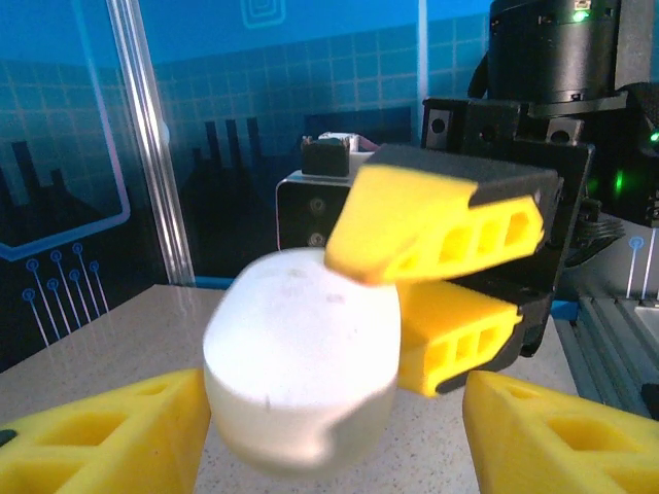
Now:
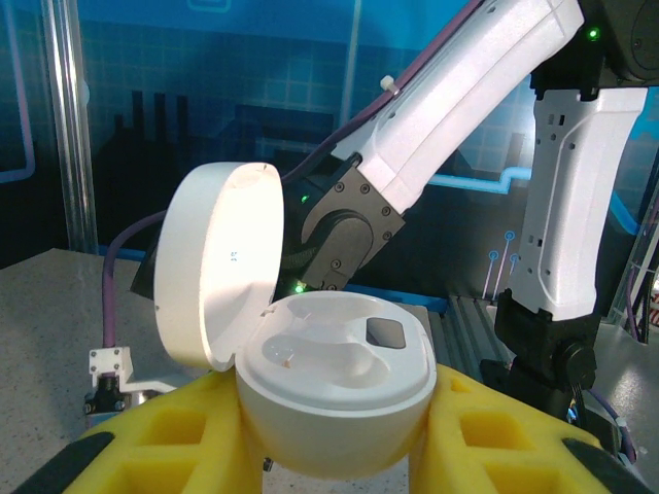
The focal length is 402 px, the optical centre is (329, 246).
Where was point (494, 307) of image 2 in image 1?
[646, 308]
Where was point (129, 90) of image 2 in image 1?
[202, 122]
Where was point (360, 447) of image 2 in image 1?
moved
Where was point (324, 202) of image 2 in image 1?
moved
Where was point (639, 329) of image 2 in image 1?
out of view
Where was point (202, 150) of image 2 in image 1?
[277, 169]
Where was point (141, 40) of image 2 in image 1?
[207, 71]
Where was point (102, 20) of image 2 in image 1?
[171, 60]
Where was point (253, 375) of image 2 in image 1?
moved
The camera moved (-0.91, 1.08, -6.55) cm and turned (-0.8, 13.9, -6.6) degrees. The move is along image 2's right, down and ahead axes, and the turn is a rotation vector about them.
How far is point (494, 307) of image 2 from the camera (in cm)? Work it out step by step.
Same point in image 1: (646, 308)
Lens distortion: small
With the camera's turn undone = (646, 308) rotated by (0.8, -13.9, 6.6) degrees = (503, 320)
Parallax in y = 320 - 307 = 13 px
Pixels from centre = 320 - 246 = 74 px
Depth = (focal length * move down - pixels from centre * move ahead) / parallax = (402 * 1.08 - 74 * (-6.55)) / 13 = (434.16 - (-484.7)) / 13 = 918.86 / 13 = 70.7 cm
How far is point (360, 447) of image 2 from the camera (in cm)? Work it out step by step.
Same point in image 1: it moved, so can't triangulate
Depth ≈ 7.1 cm
